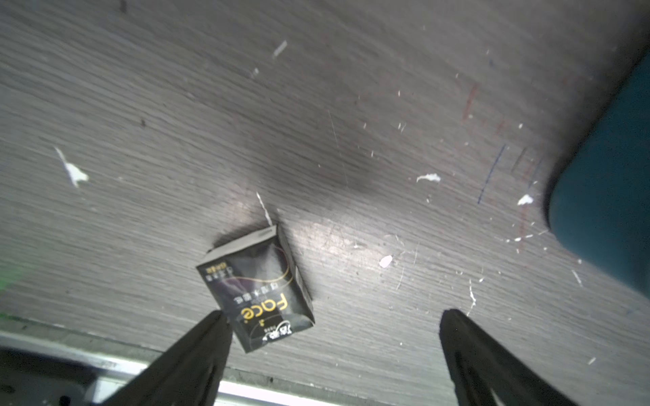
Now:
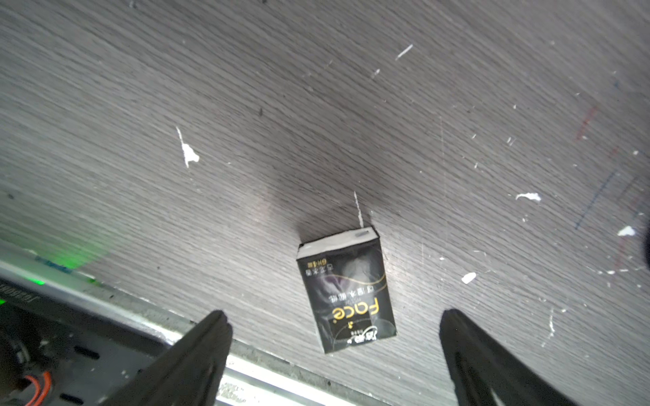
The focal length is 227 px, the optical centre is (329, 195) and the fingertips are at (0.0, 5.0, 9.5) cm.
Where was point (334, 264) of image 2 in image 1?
[233, 266]
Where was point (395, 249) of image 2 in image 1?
[309, 243]
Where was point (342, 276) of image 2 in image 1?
[243, 277]
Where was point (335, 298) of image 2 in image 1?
[240, 300]
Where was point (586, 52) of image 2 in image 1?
[457, 35]
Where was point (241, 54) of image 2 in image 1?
[110, 67]
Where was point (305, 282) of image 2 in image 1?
[209, 287]
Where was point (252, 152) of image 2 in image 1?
[142, 164]
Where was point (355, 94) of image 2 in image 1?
[237, 96]
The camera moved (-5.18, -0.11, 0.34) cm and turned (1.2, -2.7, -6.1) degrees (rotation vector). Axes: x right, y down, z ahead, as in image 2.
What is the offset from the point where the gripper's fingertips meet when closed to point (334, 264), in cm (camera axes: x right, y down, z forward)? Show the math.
Match in image 1: (233, 266)
Lens distortion: small
With the camera's turn undone = (233, 266) rotated by (-1.2, 2.7, 6.1) degrees = (238, 260)
Shift in x = 238 − 334 = -96 px
Pixels from centre = 238 − 329 = -91 px
Depth = (focal length × move right − pixels from centre × move ahead) / shift = (227 × (-5.18) − (-91) × 0.34) / (-96) = (-1175.86 − (-30.94)) / (-96) = -1144.92 / (-96) = 11.9 cm
Right of the camera ≈ 0.2 cm
Down from the camera ≈ 3.4 cm
Offset = (right, down, depth) − fingertips = (0.2, 3.4, 11.9) − (0.0, 5.0, 9.5) = (0.2, -1.6, 2.4) cm
Between the fingers? no
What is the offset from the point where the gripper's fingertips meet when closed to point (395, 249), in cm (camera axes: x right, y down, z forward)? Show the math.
Match in image 1: (309, 243)
Lens distortion: small
With the camera's turn undone = (309, 243) rotated by (-1.2, 2.7, 6.1) degrees = (314, 246)
Shift in x = 314 − 395 = -81 px
Pixels from centre = 314 − 329 = -15 px
Depth = (focal length × move right − pixels from centre × move ahead) / shift = (227 × (-5.18) − (-15) × 0.34) / (-81) = (-1175.86 − (-5.1)) / (-81) = -1170.76 / (-81) = 14.5 cm
Right of the camera ≈ 4.2 cm
Down from the camera ≈ 3.2 cm
Offset = (right, down, depth) − fingertips = (4.2, 3.2, 14.5) − (0.0, 5.0, 9.5) = (4.2, -1.8, 5.0) cm
Between the fingers? no
